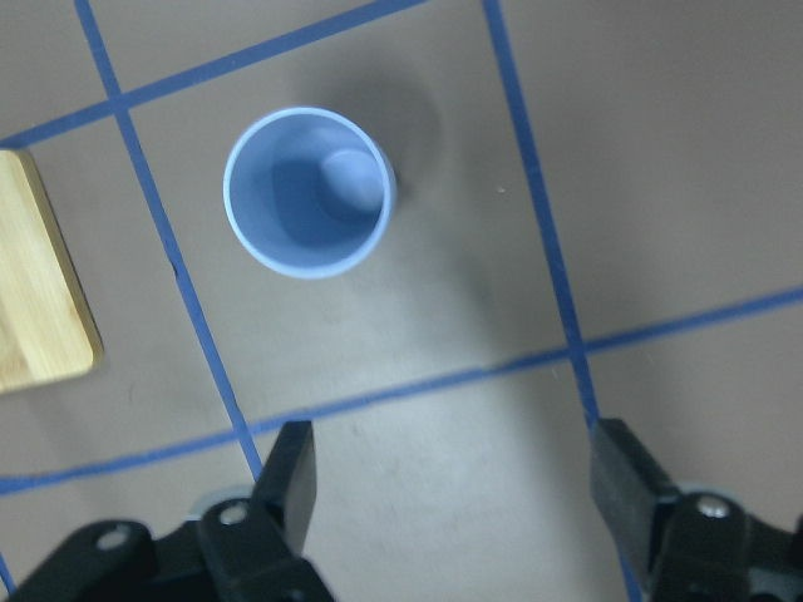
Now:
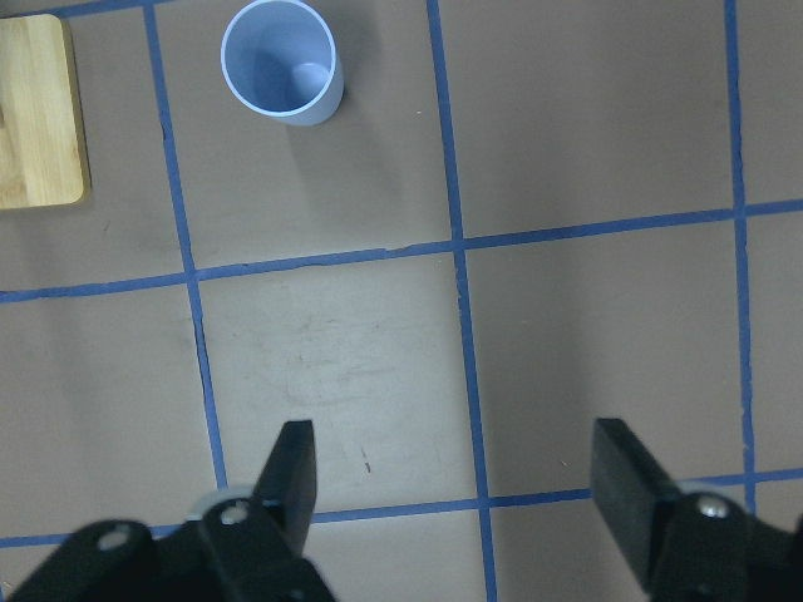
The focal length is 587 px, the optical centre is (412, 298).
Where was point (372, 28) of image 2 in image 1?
[415, 87]
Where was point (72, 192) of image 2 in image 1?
[80, 358]
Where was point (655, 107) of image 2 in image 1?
out of view
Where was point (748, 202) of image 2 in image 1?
out of view
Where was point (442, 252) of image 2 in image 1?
[556, 362]
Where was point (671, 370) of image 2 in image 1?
out of view
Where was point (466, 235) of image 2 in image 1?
[584, 336]
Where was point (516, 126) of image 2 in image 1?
[632, 184]
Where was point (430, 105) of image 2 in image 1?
[510, 177]
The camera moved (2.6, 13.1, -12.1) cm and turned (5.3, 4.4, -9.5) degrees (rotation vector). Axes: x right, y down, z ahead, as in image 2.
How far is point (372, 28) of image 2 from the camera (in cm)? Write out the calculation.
In image 1: (415, 87)
Lens distortion: small
Without the rotation = (415, 87) rotated by (-5.3, -4.4, 9.5) degrees = (400, 146)
Parallax in y = 146 - 28 = 118 px
Pixels from centre = 146 - 298 = -152 px
Depth = (focal length * move down - pixels from centre * move ahead) / parallax = (587 * 13.1 - (-152) * (-12.1)) / 118 = (7689.7 - 1839.2) / 118 = 5850.5 / 118 = 49.6 cm
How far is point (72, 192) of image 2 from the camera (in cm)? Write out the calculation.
In image 1: (80, 358)
Lens distortion: small
Without the rotation = (80, 358) rotated by (-5.3, -4.4, 9.5) degrees = (4, 354)
Parallax in y = 354 - 192 = 162 px
Pixels from centre = 354 - 298 = 56 px
Depth = (focal length * move down - pixels from centre * move ahead) / parallax = (587 * 13.1 - 56 * (-12.1)) / 162 = (7689.7 - (-677.6)) / 162 = 8367.3 / 162 = 51.6 cm
